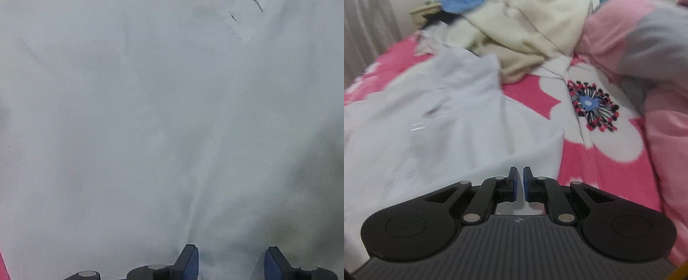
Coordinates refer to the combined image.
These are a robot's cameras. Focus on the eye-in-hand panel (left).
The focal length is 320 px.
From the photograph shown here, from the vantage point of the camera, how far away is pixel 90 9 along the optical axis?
226 mm

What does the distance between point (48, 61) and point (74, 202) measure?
10.0 cm

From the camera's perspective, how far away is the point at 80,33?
21.3 centimetres

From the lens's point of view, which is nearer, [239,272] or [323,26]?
[239,272]

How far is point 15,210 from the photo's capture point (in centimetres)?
15.2

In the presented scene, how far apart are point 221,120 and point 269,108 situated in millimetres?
33

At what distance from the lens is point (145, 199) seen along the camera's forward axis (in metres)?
0.163

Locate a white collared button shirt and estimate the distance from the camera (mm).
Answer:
(160, 94), 192 mm

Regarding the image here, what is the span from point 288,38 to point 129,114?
13.3 centimetres

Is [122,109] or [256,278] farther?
[122,109]

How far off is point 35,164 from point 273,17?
0.663 ft

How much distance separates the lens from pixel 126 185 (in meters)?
0.166

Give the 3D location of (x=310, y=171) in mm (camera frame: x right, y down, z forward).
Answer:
(82, 18, 173)

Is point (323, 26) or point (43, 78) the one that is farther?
point (323, 26)

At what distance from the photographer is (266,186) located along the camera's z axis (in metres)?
0.166

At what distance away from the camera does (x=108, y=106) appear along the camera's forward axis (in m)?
0.185

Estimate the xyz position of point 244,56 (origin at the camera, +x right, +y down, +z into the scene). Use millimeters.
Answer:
(49, -59, 210)

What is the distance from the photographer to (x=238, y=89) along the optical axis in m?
0.197
